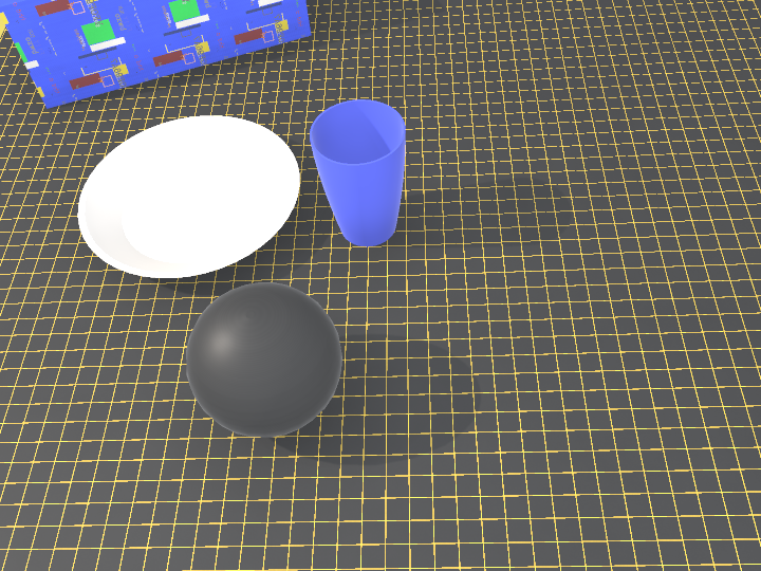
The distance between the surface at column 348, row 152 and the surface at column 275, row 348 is 15.5 cm.
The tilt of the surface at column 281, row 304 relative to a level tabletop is 24 deg.
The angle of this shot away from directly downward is 38 deg.
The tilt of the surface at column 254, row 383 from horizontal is 50 deg.
